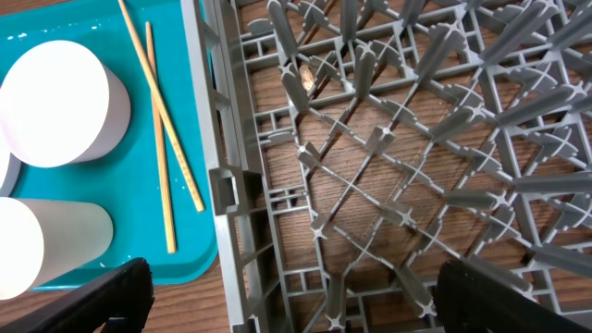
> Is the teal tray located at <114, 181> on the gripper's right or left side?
My answer: left.
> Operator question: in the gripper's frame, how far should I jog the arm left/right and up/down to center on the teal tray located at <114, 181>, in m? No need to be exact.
The alignment correction needed for the teal tray located at <114, 181> in the gripper's own frame is 0.19 m to the left and 0.07 m down.
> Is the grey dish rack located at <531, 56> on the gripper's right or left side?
My answer: right.
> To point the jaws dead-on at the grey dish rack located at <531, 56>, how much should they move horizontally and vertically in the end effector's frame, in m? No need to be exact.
Move the gripper 0.20 m to the right and 0.05 m up.
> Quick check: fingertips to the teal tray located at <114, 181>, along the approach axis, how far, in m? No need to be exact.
Looks like 0.20 m.
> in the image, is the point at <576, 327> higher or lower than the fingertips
The point at <576, 327> is lower in the image.
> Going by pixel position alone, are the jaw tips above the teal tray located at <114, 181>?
No.
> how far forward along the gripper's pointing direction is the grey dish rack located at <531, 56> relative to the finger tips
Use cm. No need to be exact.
Around 19 cm to go.
